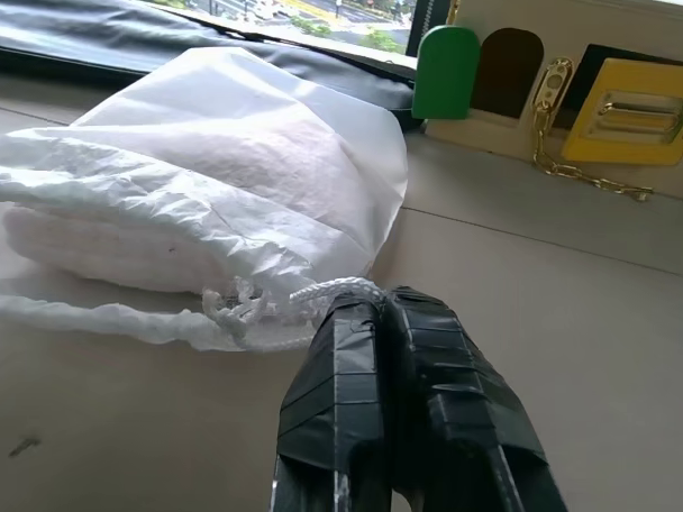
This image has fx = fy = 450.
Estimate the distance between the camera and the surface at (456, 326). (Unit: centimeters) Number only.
7.4
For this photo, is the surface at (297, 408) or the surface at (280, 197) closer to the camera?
surface at (297, 408)
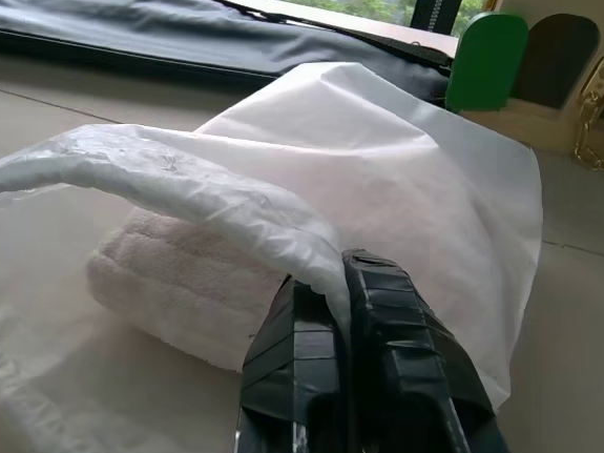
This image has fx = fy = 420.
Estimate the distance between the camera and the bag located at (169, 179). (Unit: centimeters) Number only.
7.4
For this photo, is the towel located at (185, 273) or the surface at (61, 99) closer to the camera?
towel located at (185, 273)
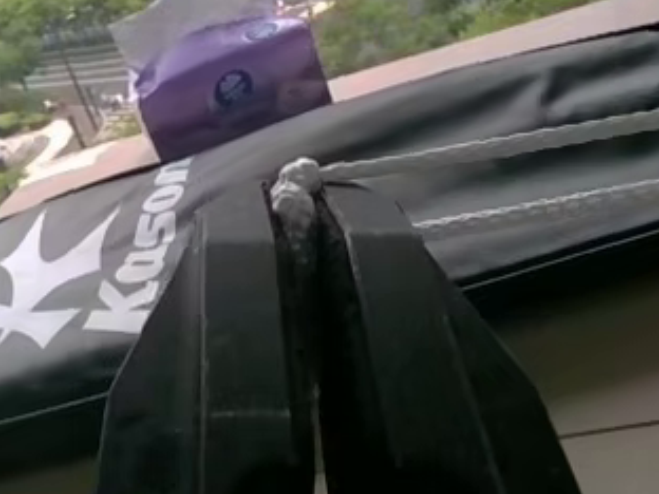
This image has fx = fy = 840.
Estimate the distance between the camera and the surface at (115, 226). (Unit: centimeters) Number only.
30.0
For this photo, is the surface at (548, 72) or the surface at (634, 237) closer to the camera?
surface at (634, 237)
